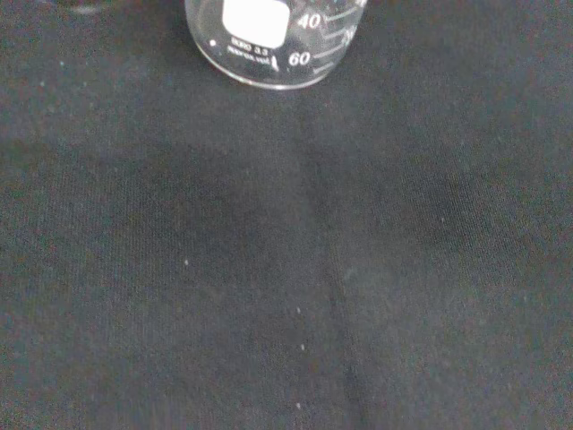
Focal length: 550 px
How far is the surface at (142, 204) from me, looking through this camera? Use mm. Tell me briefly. Along the camera's viewing axis, the surface at (142, 204) is 151 millimeters out.
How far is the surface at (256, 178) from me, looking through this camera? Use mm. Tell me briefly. Along the camera's viewing axis, the surface at (256, 178) is 161 millimeters out.
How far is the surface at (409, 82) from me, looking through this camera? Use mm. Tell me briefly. Along the camera's viewing axis, the surface at (409, 82) is 188 millimeters out.
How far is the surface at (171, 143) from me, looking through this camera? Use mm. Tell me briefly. Along the camera's viewing axis, the surface at (171, 143) is 161 millimeters out.
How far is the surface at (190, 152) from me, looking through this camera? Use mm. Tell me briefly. Along the camera's viewing axis, the surface at (190, 152) is 160 millimeters out.
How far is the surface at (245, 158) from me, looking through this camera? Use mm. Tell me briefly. Along the camera's viewing axis, the surface at (245, 158) is 163 millimeters out.
